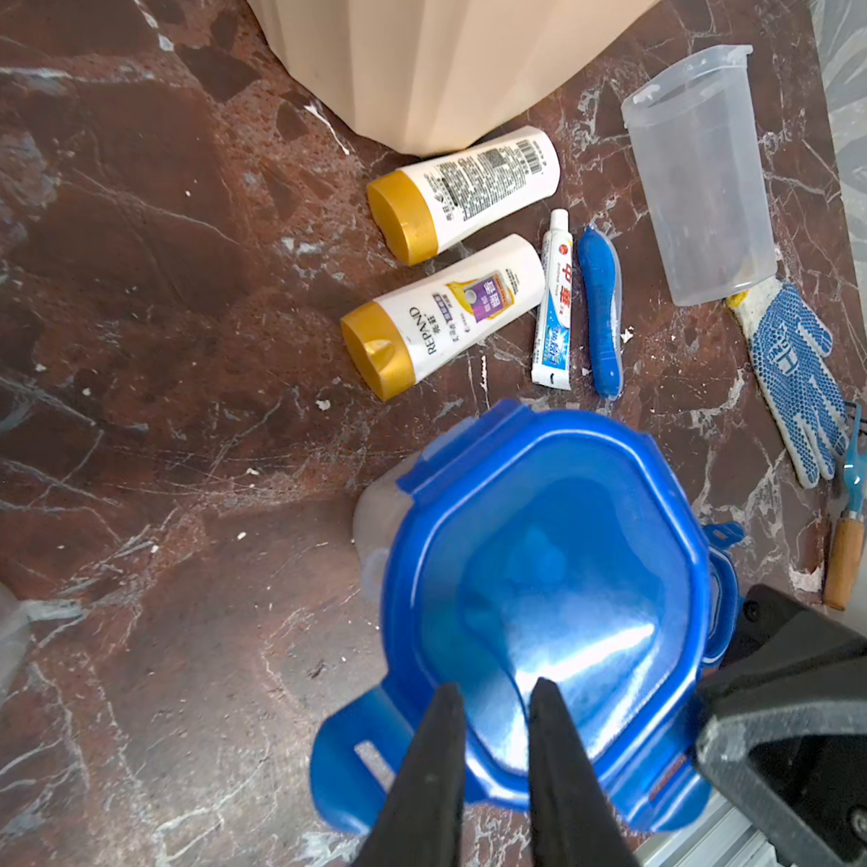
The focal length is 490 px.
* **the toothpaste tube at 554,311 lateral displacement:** right 0.037 meters
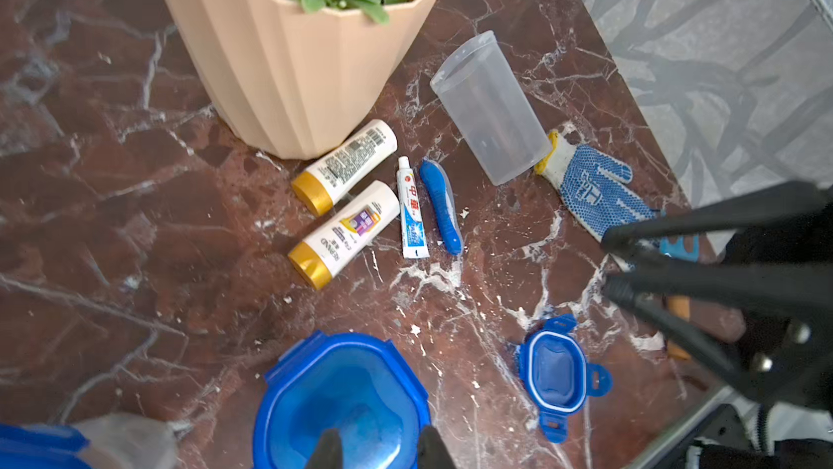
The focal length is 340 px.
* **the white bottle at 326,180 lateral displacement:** left 0.050 meters
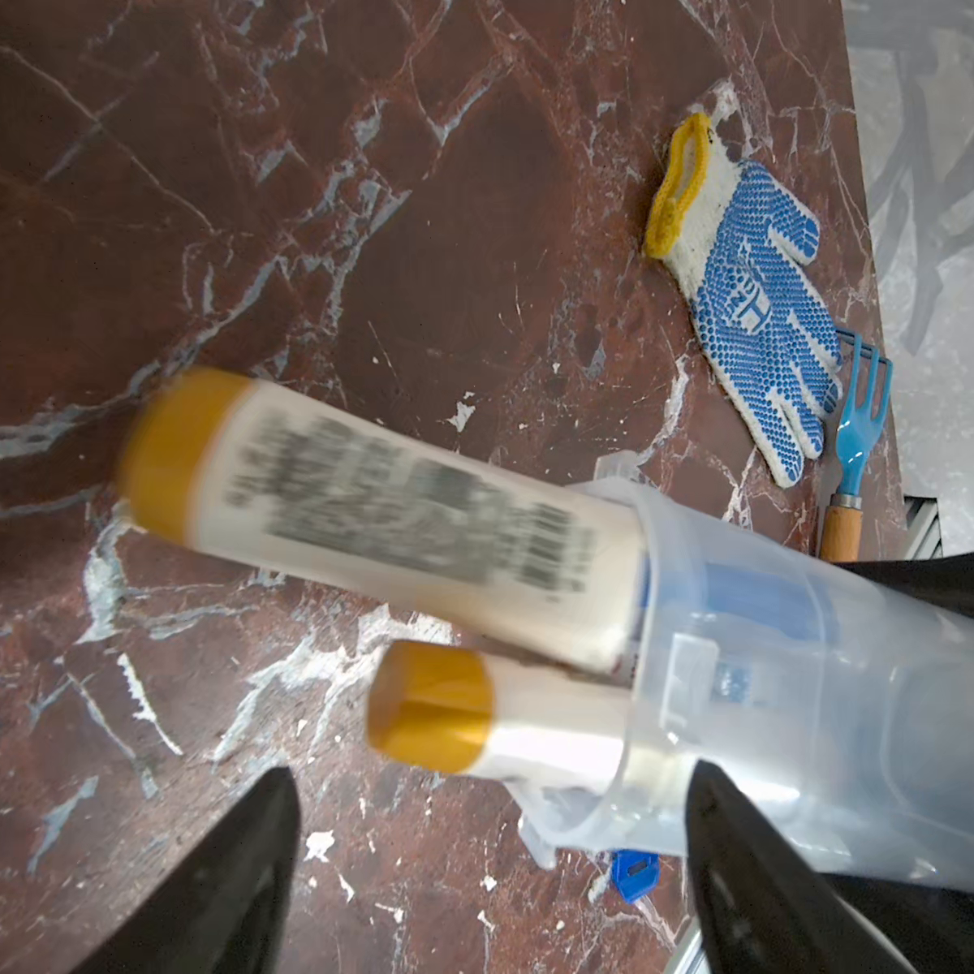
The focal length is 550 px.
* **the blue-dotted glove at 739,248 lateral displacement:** right 0.139 meters
